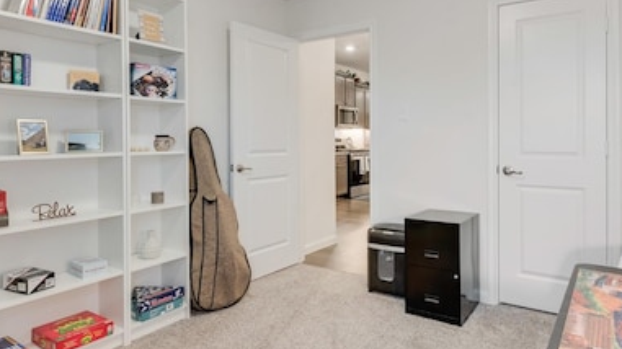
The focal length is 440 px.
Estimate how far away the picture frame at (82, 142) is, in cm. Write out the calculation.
Endpoints: (66, 141), (103, 141)
True size ≈ 20.8 cm
Size in pixels = 103 − 66 = 37 px
Depth = focal length × true size / size in pixels = 440 × 20.8 / 37 = 247.4 cm
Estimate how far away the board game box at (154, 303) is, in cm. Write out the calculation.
Endpoints: (130, 301), (185, 301)
True size ≈ 33.0 cm
Size in pixels = 185 − 130 = 55 px
Depth = focal length × true size / size in pixels = 440 × 33.0 / 55 = 264.0 cm
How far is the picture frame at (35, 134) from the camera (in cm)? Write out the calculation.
Endpoints: (32, 118), (32, 154)
True size ≈ 17.7 cm
Size in pixels = 154 − 118 = 36 px
Depth = focal length × true size / size in pixels = 440 × 17.7 / 36 = 216.3 cm
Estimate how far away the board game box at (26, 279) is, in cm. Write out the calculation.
Endpoints: (2, 286), (55, 277)
True size ≈ 26.3 cm
Size in pixels = √((55 − 2)² + (286 − 277)²) = 54 px
Depth = focal length × true size / size in pixels = 440 × 26.3 / 54 = 214.3 cm
